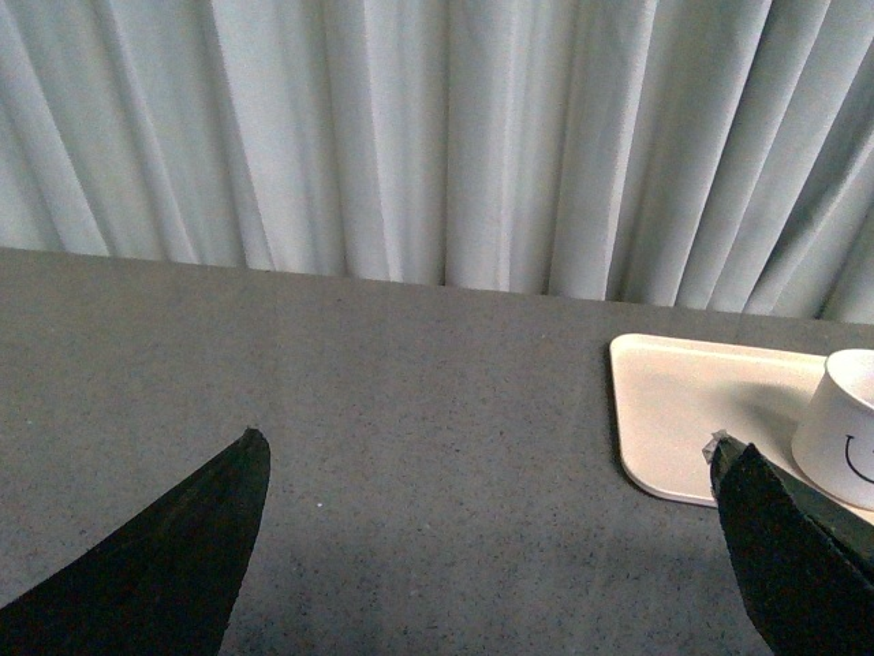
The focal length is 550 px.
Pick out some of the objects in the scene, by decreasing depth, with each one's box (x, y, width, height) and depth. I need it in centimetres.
1. gray curtain: [0, 0, 874, 323]; 56.5 cm
2. beige tray: [610, 333, 215, 173]; 51.3 cm
3. white mug: [792, 350, 82, 160]; 38.3 cm

